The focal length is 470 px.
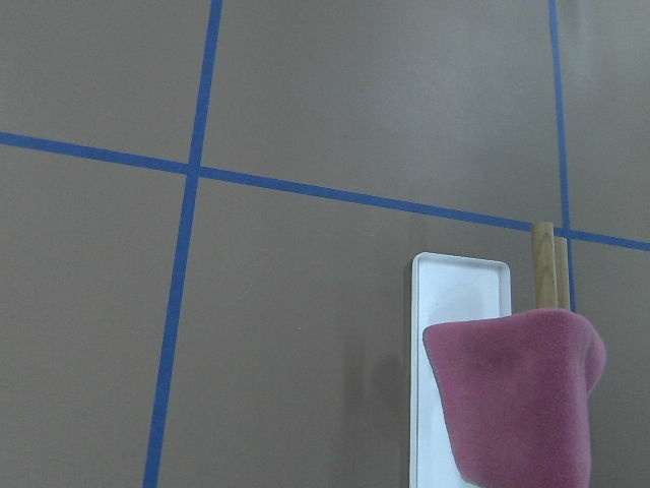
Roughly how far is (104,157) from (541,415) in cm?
38.8

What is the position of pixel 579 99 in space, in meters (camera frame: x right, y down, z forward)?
(0.307, -0.179, 0.571)

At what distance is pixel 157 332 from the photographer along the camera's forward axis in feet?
1.210

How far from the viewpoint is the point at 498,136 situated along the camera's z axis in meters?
0.519

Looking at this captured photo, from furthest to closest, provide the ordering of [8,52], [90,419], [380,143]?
[380,143]
[8,52]
[90,419]

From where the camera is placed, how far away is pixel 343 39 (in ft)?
1.578

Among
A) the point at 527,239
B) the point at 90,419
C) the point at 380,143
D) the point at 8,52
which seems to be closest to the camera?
the point at 90,419

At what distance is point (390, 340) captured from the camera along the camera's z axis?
42.9cm

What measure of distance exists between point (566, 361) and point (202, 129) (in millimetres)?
341

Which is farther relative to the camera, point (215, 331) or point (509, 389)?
point (215, 331)

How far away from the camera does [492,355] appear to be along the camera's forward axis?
35.9 cm

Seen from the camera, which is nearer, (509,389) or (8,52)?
(509,389)

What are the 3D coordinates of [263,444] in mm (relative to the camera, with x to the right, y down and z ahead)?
(-49, 157, 376)

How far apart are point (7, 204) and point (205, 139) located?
0.523 feet

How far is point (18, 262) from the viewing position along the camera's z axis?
34.8 cm

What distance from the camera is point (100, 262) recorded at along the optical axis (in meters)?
0.366

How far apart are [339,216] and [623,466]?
38.9 cm

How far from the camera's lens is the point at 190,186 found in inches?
15.78

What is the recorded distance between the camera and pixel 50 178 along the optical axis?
0.367 meters

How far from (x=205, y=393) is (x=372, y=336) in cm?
15.0

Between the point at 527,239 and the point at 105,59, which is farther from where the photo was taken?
the point at 527,239

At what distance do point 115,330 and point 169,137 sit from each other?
0.165m

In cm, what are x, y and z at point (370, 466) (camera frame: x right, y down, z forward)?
(3.8, 18.5, 39.9)
